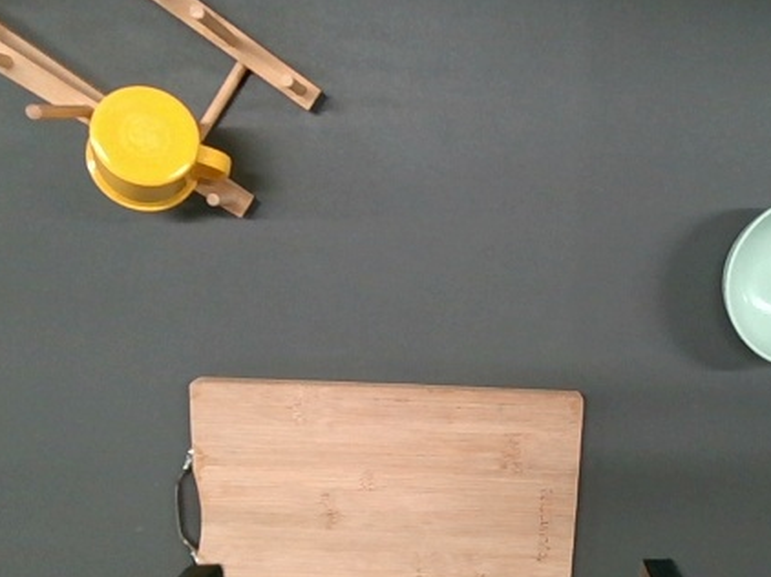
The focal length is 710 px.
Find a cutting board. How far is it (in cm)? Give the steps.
Location: (379, 514)
Edge pixels: (202, 506), (574, 521)
Apparent span = √((574 - 202)² + (521 - 506)²) = 372 px
Physical span ≈ 32.4 cm
Depth = focal length · physical span / apparent span = 710 · 32.4 / 372 = 61.8 cm
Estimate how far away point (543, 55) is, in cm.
55.2
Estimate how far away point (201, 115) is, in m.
0.558
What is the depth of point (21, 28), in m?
0.545
